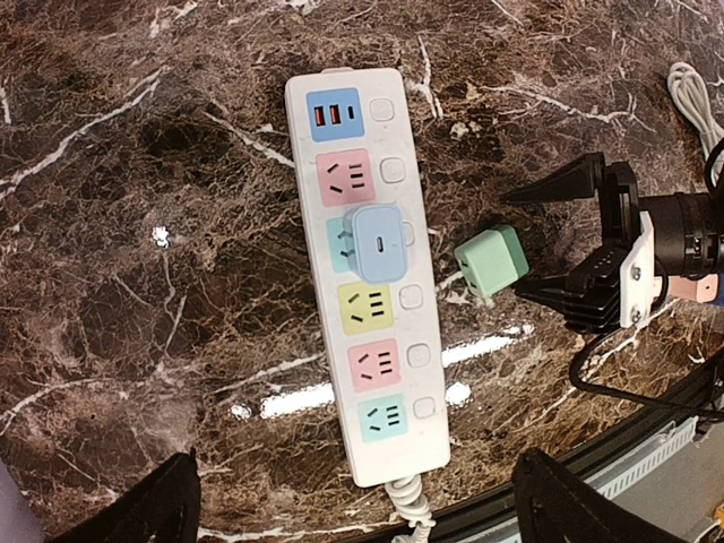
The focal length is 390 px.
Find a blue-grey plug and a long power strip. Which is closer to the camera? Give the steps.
Blue-grey plug: pixel (376, 243), depth ~ 20.6 cm
Long power strip: pixel (353, 146), depth ~ 23.9 cm
Comparison: 20.6 < 23.9
Closer to the camera: blue-grey plug
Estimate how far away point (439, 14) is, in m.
0.265
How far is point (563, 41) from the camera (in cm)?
28.6
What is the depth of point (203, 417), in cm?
27.3
